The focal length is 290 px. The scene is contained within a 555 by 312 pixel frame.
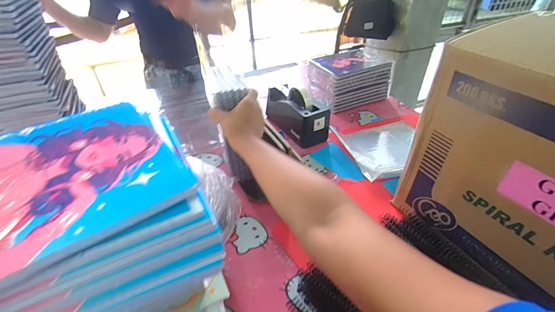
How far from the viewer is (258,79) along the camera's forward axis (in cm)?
110.3

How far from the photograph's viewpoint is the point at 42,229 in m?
0.16

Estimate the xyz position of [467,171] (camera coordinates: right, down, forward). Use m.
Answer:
(0.265, 0.023, 0.415)

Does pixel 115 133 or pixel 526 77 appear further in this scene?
pixel 526 77

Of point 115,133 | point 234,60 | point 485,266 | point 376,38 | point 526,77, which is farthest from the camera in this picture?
point 376,38

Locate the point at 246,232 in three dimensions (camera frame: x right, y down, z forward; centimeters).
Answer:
(-5.7, 14.0, 51.9)

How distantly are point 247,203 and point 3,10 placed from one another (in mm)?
620

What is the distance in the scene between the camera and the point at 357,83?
846mm

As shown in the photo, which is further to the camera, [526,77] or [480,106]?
[480,106]

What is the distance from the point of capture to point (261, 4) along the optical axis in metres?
1.62

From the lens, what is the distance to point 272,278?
0.45 metres

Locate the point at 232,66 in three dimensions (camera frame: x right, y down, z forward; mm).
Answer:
(-266, -527, 1722)

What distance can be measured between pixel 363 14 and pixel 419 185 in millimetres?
1595

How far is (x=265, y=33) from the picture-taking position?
5.682 feet

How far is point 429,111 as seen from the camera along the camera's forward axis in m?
0.45

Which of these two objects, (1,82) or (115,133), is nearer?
(115,133)

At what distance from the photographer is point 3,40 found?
1.942 feet

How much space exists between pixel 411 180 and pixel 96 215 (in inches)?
19.11

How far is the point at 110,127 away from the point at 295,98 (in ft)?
1.75

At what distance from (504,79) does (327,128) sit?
1.365ft

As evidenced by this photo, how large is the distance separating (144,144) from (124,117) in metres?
0.05

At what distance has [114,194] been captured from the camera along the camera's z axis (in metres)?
0.18

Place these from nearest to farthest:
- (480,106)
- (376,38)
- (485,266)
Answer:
(480,106), (485,266), (376,38)
